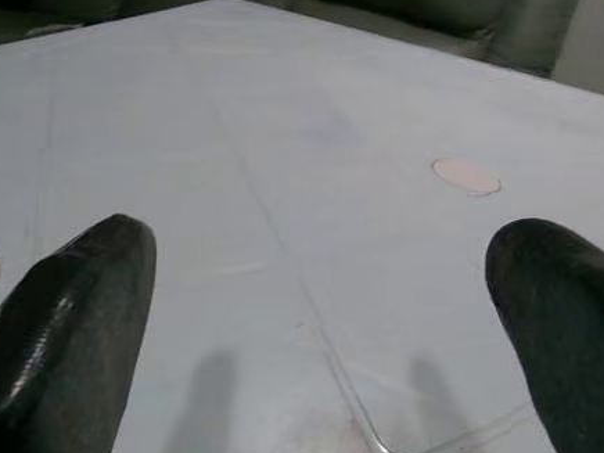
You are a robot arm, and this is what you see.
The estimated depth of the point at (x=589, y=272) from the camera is 3.0 inches.
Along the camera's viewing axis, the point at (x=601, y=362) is 2.8 inches out.
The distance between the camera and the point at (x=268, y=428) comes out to 7.4 inches.
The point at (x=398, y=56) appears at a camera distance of 27.9 inches.
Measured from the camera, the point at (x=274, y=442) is 7.2 inches away.
